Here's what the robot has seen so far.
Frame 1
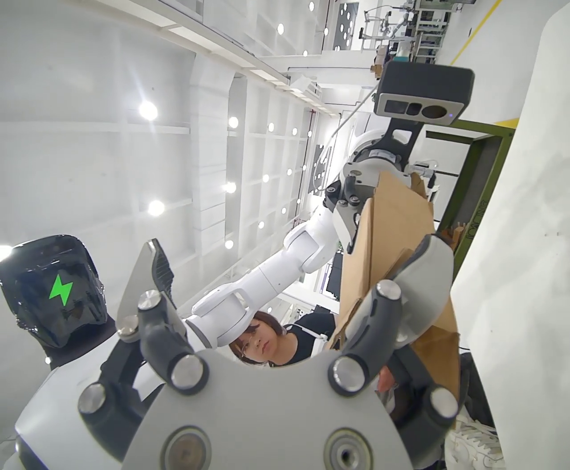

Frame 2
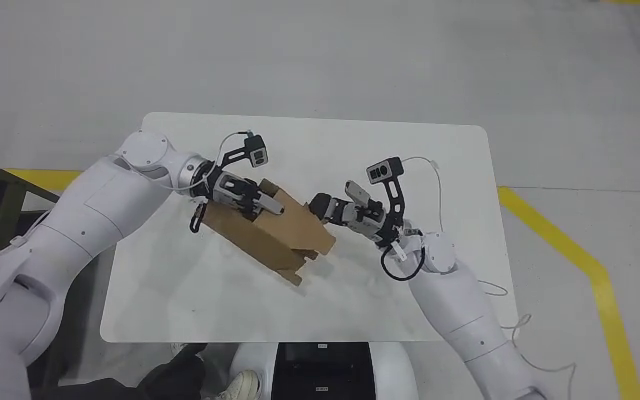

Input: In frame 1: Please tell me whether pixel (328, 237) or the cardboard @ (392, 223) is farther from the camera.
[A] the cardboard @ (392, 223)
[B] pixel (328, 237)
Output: B
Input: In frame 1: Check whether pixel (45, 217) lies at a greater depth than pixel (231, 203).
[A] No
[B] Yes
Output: A
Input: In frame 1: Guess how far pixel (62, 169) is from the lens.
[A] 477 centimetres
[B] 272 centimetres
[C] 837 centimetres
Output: B
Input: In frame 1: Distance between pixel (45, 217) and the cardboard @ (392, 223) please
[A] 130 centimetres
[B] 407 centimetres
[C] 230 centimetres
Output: B
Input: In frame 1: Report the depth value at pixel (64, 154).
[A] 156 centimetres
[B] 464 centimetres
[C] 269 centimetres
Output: C
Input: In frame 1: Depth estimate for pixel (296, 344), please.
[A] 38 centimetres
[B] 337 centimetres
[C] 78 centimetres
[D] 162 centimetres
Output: C
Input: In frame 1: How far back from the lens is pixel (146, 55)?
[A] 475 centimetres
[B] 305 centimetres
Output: B
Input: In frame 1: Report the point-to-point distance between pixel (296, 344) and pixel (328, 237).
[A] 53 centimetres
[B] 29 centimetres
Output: A
